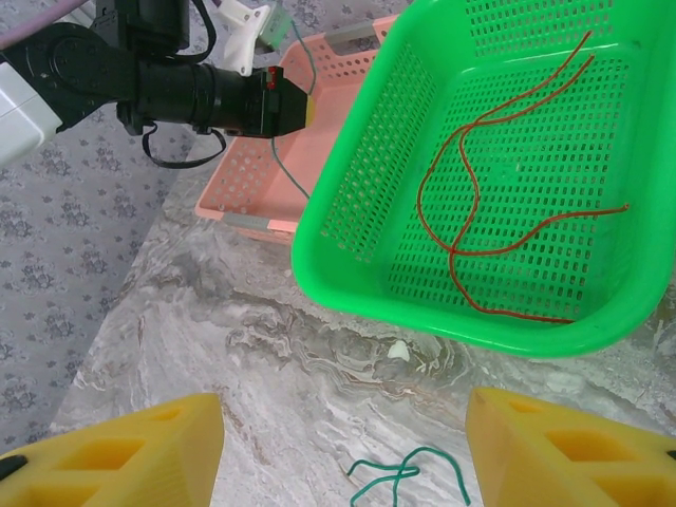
> Find the distance between the green basket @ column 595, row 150 and the camera. I need it in cm. A rough figure will do.
Approximately 36 centimetres.
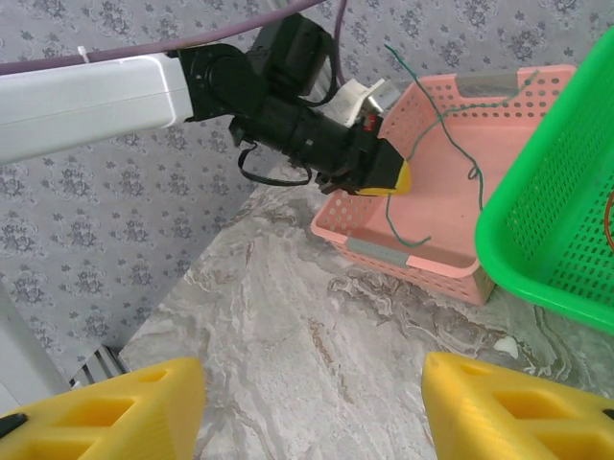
> Find the distance between the green basket @ column 542, row 248 and the camera. I need it in cm. A rough figure will do.
Approximately 38 centimetres.
